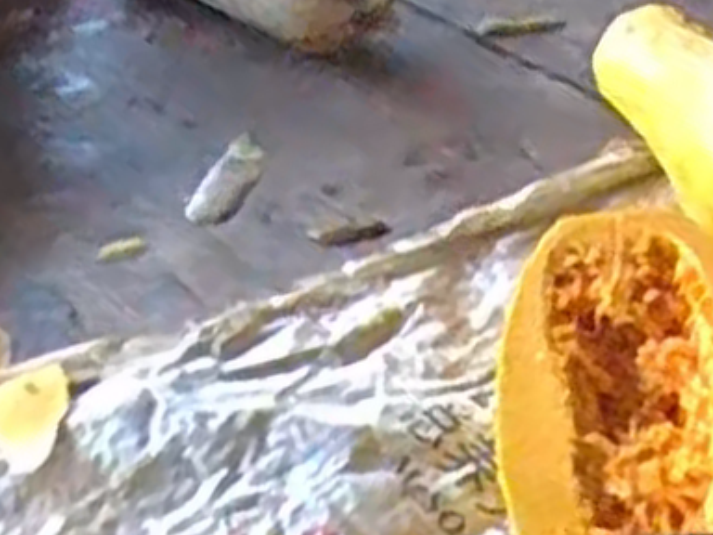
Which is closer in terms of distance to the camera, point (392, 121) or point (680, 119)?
point (680, 119)

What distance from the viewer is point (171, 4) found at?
1.03m

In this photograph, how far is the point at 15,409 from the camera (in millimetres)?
660

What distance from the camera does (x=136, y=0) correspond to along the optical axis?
104.9 centimetres

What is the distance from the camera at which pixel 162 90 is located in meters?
0.94

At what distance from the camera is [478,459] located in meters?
0.61

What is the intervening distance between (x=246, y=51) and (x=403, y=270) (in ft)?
0.95

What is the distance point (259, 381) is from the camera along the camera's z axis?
66.0cm

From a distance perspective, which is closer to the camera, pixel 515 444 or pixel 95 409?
pixel 515 444

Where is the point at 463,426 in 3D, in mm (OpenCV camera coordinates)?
(47, 70, 629)

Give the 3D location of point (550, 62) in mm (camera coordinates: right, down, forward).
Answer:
(128, -136, 936)

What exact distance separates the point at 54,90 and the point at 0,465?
38.7 centimetres

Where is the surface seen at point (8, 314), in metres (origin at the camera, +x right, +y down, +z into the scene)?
(-0.185, 0.025, 0.749)

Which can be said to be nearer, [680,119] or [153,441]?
[153,441]

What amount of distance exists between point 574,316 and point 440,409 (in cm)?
7.5

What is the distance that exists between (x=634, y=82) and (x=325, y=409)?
0.936 feet

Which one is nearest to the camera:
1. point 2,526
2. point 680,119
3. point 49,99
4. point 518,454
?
point 518,454

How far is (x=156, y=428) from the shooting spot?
637mm

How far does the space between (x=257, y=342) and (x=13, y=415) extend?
11.9cm

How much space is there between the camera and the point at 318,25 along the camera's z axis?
0.92 m

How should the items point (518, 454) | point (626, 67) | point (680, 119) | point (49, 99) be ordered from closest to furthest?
point (518, 454) → point (680, 119) → point (626, 67) → point (49, 99)

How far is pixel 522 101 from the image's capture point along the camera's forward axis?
2.936ft

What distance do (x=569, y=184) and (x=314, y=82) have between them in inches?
7.96
